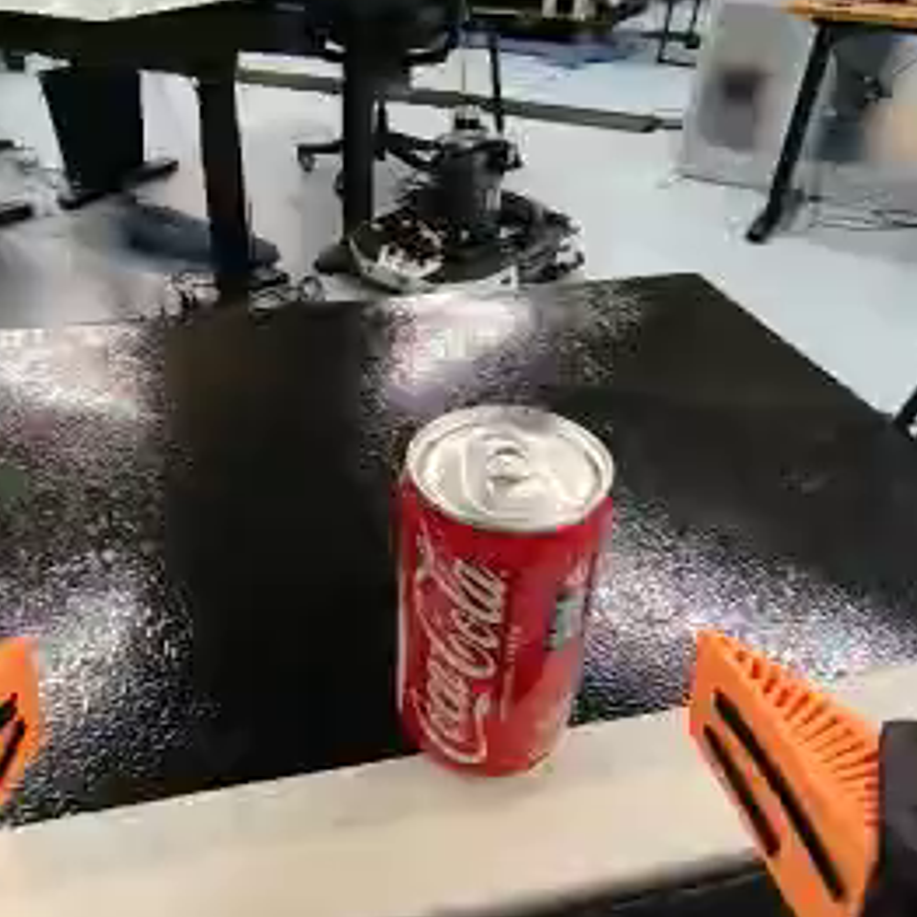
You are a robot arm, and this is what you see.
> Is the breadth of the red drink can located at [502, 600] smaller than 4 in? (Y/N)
Y
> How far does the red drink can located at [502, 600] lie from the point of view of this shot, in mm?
Somewhere near 213 mm.
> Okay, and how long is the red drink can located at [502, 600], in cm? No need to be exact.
Roughly 11 cm.
